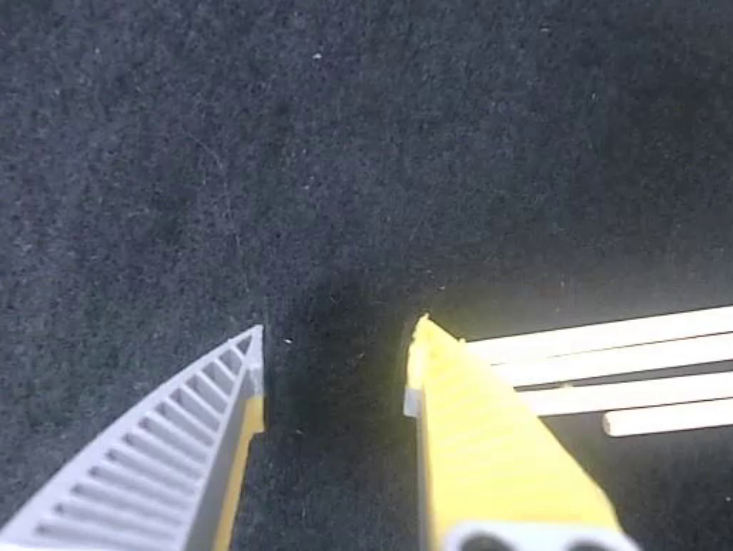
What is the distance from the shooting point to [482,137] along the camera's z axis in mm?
145

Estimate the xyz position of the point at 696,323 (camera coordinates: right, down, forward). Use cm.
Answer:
(7.5, 1.1, 15.2)

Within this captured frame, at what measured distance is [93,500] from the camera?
8.4 centimetres

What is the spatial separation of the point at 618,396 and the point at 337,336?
2.58 inches

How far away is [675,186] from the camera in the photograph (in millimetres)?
150

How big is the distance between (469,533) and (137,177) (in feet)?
0.318

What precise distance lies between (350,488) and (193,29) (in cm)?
10.6

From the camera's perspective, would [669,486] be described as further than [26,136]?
Yes

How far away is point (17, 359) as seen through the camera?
136mm

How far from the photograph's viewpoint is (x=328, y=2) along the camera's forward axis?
0.138 meters

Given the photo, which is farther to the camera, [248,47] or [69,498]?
[248,47]

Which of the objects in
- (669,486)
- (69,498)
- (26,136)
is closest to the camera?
(69,498)

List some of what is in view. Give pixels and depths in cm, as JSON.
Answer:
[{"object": "loose chopsticks", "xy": [668, 364], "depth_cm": 15.2}]

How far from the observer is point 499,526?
0.278 ft

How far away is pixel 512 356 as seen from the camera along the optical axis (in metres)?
0.148

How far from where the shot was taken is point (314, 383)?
144 mm

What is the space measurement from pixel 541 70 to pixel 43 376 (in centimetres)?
12.7

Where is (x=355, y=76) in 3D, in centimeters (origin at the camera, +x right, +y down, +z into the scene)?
(-0.2, -4.3, 14.0)
